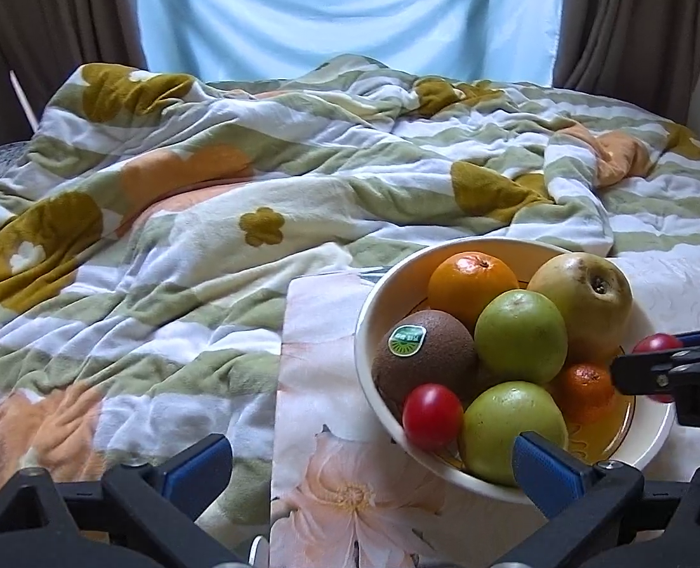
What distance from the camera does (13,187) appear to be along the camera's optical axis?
0.730m

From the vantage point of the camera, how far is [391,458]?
0.240 m

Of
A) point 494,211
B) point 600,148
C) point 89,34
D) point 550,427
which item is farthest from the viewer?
point 89,34

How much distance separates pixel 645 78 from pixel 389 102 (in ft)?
2.933

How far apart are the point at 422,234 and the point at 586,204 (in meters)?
0.247

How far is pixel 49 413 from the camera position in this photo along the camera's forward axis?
0.492m

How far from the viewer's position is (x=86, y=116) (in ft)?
2.712

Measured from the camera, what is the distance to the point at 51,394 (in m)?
0.514

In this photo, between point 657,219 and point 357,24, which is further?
point 357,24

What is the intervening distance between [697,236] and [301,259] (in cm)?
65.6

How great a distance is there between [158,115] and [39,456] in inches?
25.28

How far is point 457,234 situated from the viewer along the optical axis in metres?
0.686

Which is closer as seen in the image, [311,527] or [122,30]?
[311,527]

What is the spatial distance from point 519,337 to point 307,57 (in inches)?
53.17

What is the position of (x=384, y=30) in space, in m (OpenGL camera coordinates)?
(0.095, 0.777, -1.290)

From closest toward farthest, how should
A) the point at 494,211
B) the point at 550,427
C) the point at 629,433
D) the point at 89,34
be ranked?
the point at 550,427, the point at 629,433, the point at 494,211, the point at 89,34

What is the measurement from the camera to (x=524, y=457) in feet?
0.401

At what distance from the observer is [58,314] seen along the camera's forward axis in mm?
603

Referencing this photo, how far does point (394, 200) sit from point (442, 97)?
47.8 cm

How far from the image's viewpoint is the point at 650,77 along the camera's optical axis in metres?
1.172

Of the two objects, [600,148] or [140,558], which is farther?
[600,148]

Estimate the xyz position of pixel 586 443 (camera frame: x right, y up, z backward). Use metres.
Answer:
(0.132, -0.087, -0.230)

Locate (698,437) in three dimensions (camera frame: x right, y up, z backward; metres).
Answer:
(0.222, -0.092, -0.229)
